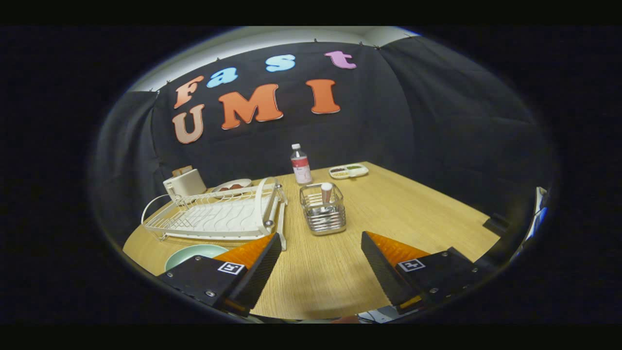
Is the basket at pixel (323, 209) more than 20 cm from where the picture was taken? Yes.
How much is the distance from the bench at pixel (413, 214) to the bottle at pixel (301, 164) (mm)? 410
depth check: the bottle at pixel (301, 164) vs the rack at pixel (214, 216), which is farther bottle
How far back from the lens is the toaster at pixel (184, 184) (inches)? 20.2
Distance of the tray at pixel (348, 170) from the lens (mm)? 652
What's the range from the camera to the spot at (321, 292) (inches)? 6.4
